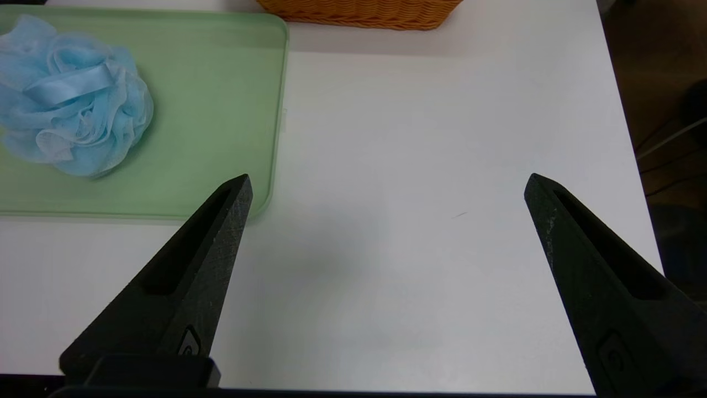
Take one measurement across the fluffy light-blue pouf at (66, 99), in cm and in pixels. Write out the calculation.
Real size ≈ 12.4 cm
Edges: (39, 163), (93, 36)
Size in the image = √((93 - 39)² + (163 - 36)²) = 138 px
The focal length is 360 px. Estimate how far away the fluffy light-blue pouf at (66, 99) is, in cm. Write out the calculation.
Distance from the camera = focal length · real size / size in the image = 360 · 12.4 / 138 = 32.3 cm
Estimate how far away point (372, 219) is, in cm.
37.1
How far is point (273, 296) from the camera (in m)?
0.344
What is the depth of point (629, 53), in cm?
140.3
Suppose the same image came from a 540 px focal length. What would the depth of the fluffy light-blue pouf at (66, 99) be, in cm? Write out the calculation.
Distance from the camera = focal length · real size / size in the image = 540 · 12.4 / 138 = 48.5 cm
